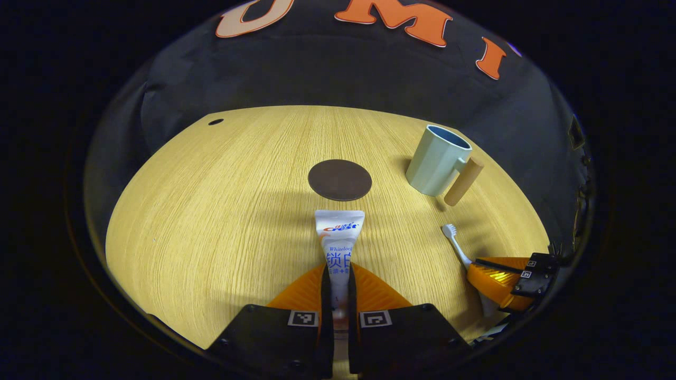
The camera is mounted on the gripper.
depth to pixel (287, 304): 3.0 in.
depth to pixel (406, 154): 14.1 in.
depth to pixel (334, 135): 15.1 in.
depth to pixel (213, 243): 6.2 in.
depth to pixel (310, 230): 7.5 in.
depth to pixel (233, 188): 8.9 in.
